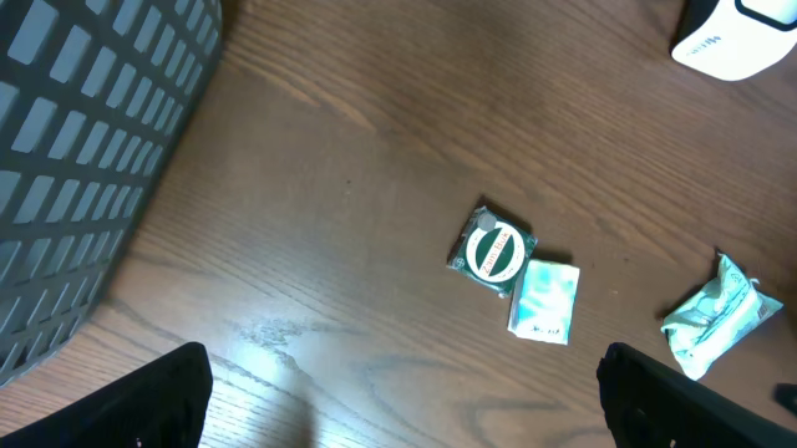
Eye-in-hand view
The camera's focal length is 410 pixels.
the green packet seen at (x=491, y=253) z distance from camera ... 37.7cm
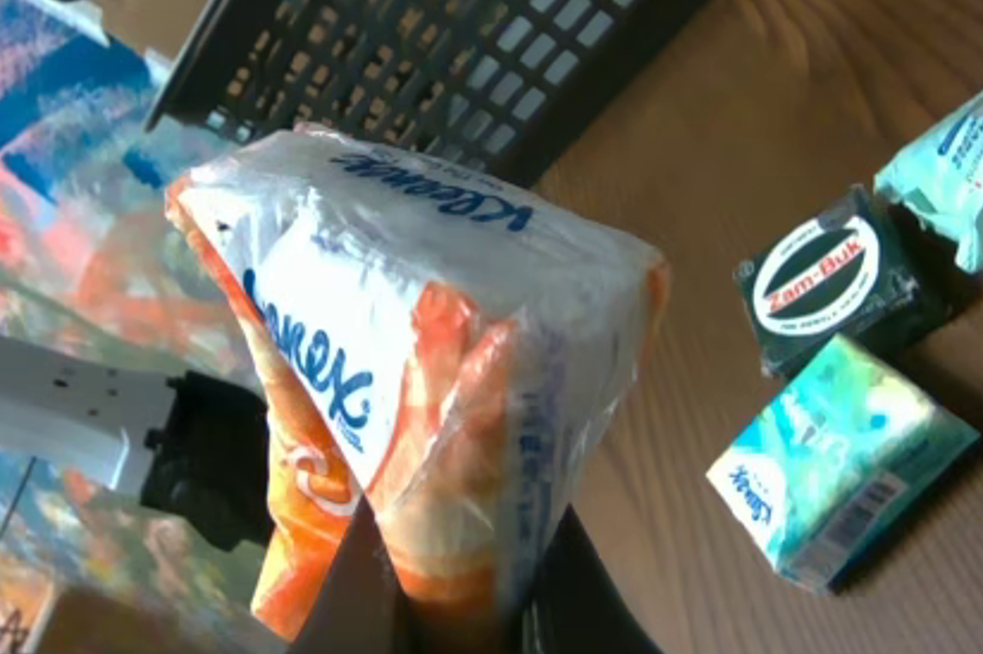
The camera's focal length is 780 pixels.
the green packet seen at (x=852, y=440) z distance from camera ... 25.0cm
